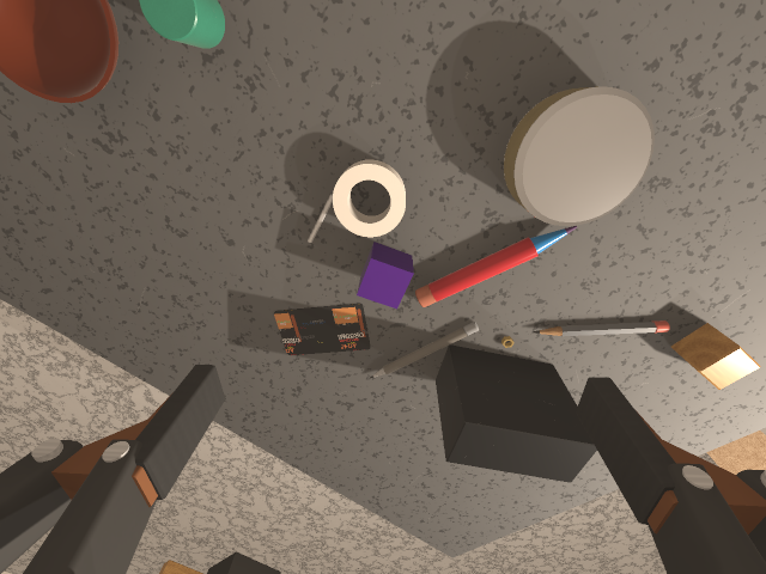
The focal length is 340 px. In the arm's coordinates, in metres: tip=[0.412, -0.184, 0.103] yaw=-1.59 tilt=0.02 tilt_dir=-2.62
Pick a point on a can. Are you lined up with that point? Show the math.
Can: at (578, 154)
Where the gripper would land: (397, 211)
Gap right in the picture: about 0.112 m
Gap up in the picture: about 0.042 m
Picture right, in the arm's axes = (cos(yaw), sin(yaw)) = (cos(-1.59), sin(-1.59)) = (-0.019, -1.000)
Picture up, in the arm's axes = (-sin(yaw), cos(yaw)) = (1.000, -0.019)
Move = gap right * picture right + gap up * picture up = 0.112 * (-0.019, -1.000) + 0.042 * (1.000, -0.019) = (0.040, -0.113) m
Goal = tip + move = (0.412, -0.184) + (0.040, -0.113) = (0.452, -0.297) m
Distance to move = sqrt(0.040^2 + (-0.113)^2) = 0.120 m
Lined up (within 0.02 m)? 0.120 >= 0.02, so no
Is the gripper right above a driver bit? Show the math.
Driver bit: at (321, 219)
Where the gripper would land: (397, 211)
Gap right in the picture: about -0.062 m
Gap up in the picture: about -0.011 m
Picture right, in the arm's axes = (cos(yaw), sin(yaw)) = (cos(-1.59), sin(-1.59)) = (-0.019, -1.000)
Picture up, in the arm's axes = (-sin(yaw), cos(yaw)) = (1.000, -0.019)
Move = gap right * picture right + gap up * picture up = -0.062 * (-0.019, -1.000) + (-0.011) * (1.000, -0.019) = (-0.010, 0.062) m
Goal = tip + move = (0.412, -0.184) + (-0.010, 0.062) = (0.402, -0.122) m
Distance to move = sqrt((-0.010)^2 + 0.062^2) = 0.063 m
Lined up (within 0.02 m)? 0.063 >= 0.02, so no
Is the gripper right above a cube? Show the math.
Cube: at (385, 275)
Where the gripper would land: (397, 211)
Gap right in the picture: about -0.008 m
Gap up in the picture: about -0.045 m
Picture right, in the arm's axes = (cos(yaw), sin(yaw)) = (cos(-1.59), sin(-1.59)) = (-0.019, -1.000)
Picture up, in the arm's axes = (-sin(yaw), cos(yaw)) = (1.000, -0.019)
Move = gap right * picture right + gap up * picture up = -0.008 * (-0.019, -1.000) + (-0.045) * (1.000, -0.019) = (-0.045, 0.009) m
Goal = tip + move = (0.412, -0.184) + (-0.045, 0.009) = (0.367, -0.175) m
Distance to move = sqrt((-0.045)^2 + 0.009^2) = 0.046 m
Lined up (within 0.02 m)? 0.046 >= 0.02, so no
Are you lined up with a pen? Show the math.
Pen: at (427, 349)
Where the gripper would land: (397, 211)
Gap right in the picture: about 0.032 m
Gap up in the picture: about -0.138 m
Picture right, in the arm's axes = (cos(yaw), sin(yaw)) = (cos(-1.59), sin(-1.59)) = (-0.019, -1.000)
Picture up, in the arm's axes = (-sin(yaw), cos(yaw)) = (1.000, -0.019)
Move = gap right * picture right + gap up * picture up = 0.032 * (-0.019, -1.000) + (-0.138) * (1.000, -0.019) = (-0.139, -0.029) m
Goal = tip + move = (0.412, -0.184) + (-0.139, -0.029) = (0.273, -0.213) m
Distance to move = sqrt((-0.139)^2 + (-0.029)^2) = 0.142 m
Lined up (within 0.02 m)? 0.142 >= 0.02, so no
